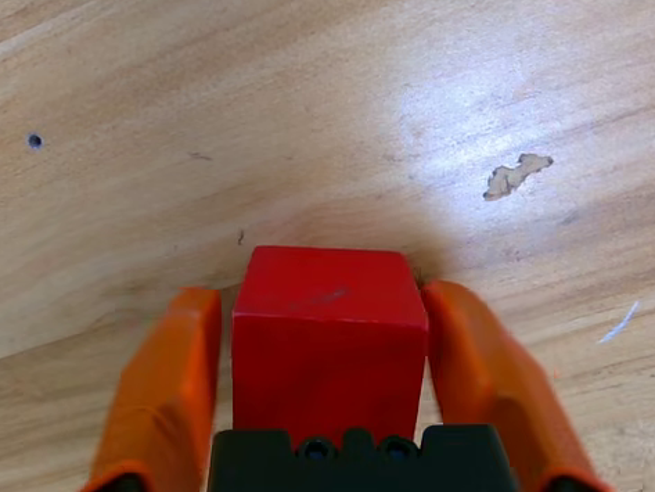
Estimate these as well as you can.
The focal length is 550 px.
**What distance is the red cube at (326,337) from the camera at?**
~4 inches

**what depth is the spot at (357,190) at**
~6 inches

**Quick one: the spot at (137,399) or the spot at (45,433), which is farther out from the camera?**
The spot at (45,433)

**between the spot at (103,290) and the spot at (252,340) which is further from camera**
The spot at (103,290)

